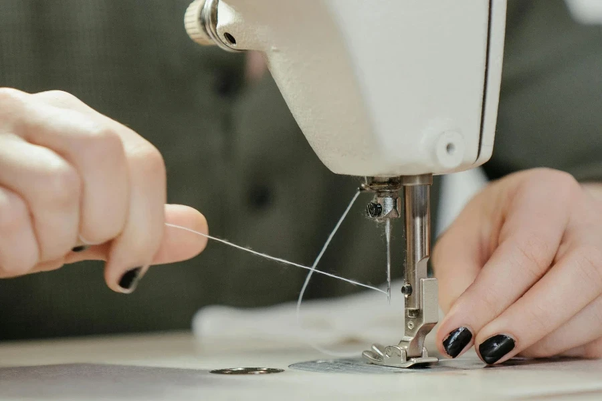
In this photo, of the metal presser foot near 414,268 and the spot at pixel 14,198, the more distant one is the metal presser foot near 414,268.
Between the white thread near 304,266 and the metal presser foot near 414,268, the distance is 4.2 cm.
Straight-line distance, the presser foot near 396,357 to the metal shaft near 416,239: 4.6 cm.
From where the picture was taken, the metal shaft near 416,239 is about 38.8 cm away.
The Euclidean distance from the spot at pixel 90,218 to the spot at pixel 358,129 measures 10.0 cm.
